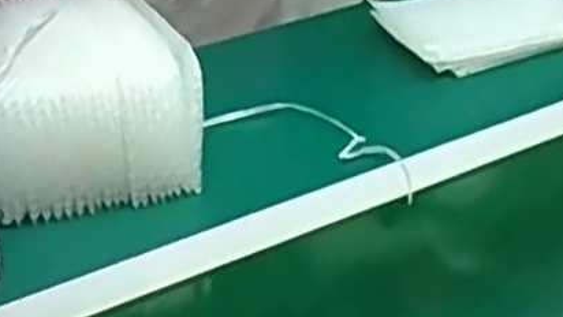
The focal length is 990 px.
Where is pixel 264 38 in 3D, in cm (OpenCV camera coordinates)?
(-2.1, -14.7, 121.7)

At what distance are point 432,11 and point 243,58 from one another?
25.5 centimetres

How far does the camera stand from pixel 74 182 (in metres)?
0.839

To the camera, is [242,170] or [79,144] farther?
[242,170]

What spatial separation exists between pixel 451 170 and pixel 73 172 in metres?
0.348

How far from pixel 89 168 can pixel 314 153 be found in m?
0.221

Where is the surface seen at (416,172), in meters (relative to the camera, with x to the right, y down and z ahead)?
(0.124, 0.013, 0.919)

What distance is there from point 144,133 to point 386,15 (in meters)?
0.372

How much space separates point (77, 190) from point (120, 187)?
3.8 cm

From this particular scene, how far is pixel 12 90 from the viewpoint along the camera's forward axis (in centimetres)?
78.1

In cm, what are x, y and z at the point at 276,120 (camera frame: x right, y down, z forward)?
(-0.5, -3.6, 96.2)

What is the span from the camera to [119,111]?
2.680 feet

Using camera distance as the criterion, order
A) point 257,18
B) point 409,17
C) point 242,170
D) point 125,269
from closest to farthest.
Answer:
point 125,269, point 242,170, point 409,17, point 257,18

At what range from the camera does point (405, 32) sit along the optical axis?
1.072 meters

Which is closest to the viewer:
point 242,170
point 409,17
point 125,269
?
point 125,269

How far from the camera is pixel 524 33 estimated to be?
109.9 cm

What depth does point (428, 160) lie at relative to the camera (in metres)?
0.927

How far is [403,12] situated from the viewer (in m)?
1.097

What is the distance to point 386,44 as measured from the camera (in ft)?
3.567

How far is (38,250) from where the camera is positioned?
2.763 feet

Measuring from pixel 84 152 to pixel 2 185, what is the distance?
0.237 ft

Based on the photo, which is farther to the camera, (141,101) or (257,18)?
(257,18)

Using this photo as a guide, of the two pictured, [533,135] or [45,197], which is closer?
[45,197]
